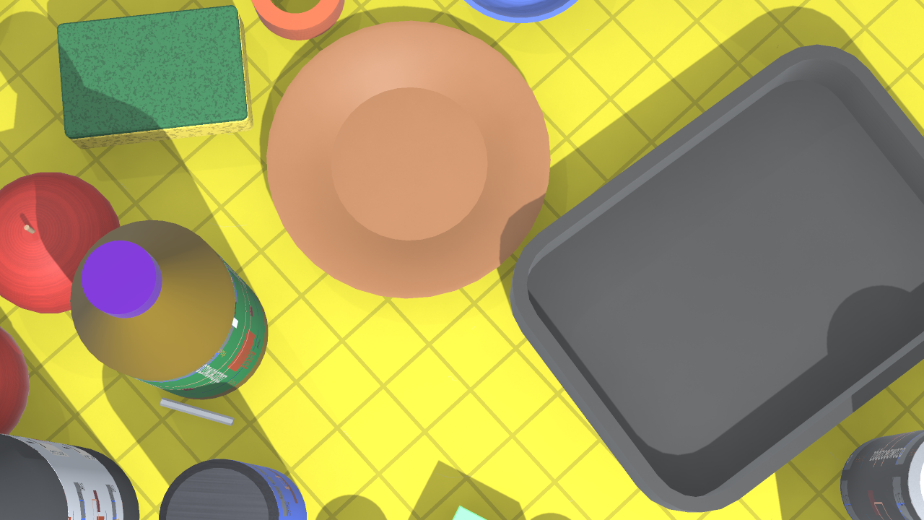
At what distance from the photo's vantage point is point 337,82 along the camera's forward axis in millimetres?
840

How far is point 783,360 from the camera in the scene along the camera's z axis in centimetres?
82.6

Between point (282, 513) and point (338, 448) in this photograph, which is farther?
point (338, 448)

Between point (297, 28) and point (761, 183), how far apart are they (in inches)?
10.37

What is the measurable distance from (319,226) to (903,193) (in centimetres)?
31.4

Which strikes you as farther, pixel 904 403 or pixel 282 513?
pixel 904 403

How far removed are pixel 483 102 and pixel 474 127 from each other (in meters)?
0.014

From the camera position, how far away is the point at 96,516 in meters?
0.718

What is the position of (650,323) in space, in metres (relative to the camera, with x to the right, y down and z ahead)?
(0.100, 0.034, 0.829)

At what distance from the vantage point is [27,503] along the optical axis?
623mm

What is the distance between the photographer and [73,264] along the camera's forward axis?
77.6cm

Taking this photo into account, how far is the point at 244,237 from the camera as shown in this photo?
83.9cm

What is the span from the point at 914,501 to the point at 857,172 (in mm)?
218

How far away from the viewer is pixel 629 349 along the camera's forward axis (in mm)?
827

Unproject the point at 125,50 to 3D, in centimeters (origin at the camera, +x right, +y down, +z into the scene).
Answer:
(-17.7, -11.1, 82.4)

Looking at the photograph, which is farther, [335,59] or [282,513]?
[335,59]

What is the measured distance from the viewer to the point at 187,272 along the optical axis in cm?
66.7
